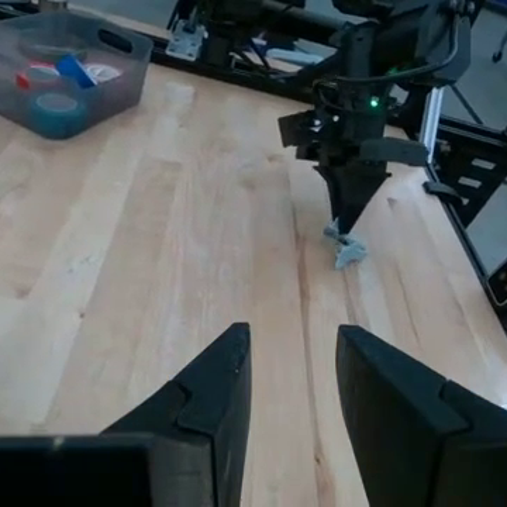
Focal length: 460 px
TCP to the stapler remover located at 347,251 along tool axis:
14 inches.
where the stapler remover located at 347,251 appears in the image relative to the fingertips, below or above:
Above.
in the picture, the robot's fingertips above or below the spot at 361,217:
Below.
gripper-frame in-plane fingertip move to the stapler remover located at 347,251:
4 inches to the right, 4 inches down.
